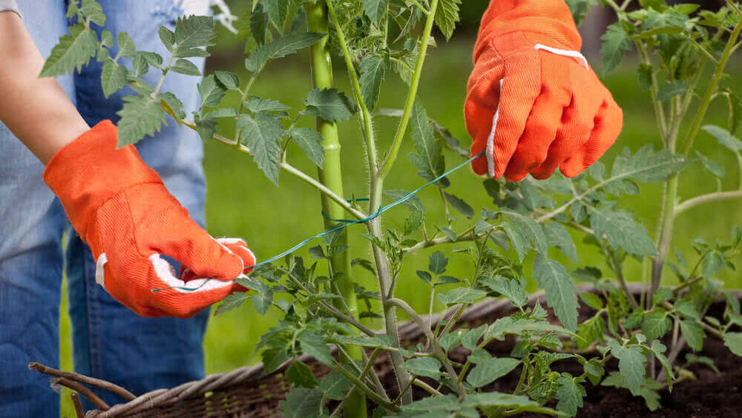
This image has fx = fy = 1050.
[request] Give the 3D distance separating the green plant stem @ <291, 172> and the surface at <523, 90>. Reply in plain English.
[reply] The distance is about 24.0 cm.
[request] Guess how far the glove cuff @ <94, 172> is from the lens. Reply in plain English.
[reply] Approximately 101.5 cm.
[request] Distance of the orange glove @ <140, 229> from the lens? Reply in plain English.
[reply] 98.4 cm or so.
[request] From where this photo was taken, how far away is the green plant stem @ <291, 172>? Reply in plain English.
[reply] Maybe 98.8 cm.
[request] What's the camera depth reading for the serrated green leaf @ <520, 327>? Reply in plain English.
[reply] It's roughly 90.0 cm from the lens.
[request] Depth of the surface at <523, 90> from the viewer? Reply in plain English.
[reply] Its depth is about 102.4 cm.
[request] How far away does the surface at <434, 157> sit from the point where this was shot? Reply in plain English.
[reply] Approximately 108.4 cm.
